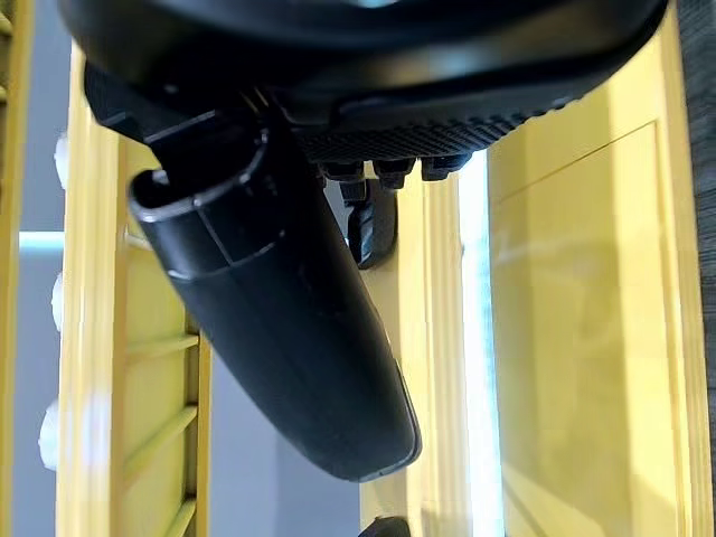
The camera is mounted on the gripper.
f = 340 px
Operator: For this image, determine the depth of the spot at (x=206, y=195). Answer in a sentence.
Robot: The range from the camera to the spot at (x=206, y=195) is 51 mm.
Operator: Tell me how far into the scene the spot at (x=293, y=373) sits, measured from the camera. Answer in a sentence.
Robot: The camera is separated from the spot at (x=293, y=373) by 66 mm.
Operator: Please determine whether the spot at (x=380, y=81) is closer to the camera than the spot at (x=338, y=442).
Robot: yes
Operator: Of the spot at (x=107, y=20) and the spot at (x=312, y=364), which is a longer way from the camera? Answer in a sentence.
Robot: Of the pair the spot at (x=107, y=20) and the spot at (x=312, y=364), the one farther out is the spot at (x=312, y=364).
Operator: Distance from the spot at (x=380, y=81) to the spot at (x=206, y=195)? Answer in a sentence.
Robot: Going straight from the spot at (x=206, y=195) to the spot at (x=380, y=81) covers 33 mm.
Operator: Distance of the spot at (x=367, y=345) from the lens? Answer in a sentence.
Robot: From the lens, the spot at (x=367, y=345) is about 72 mm away.
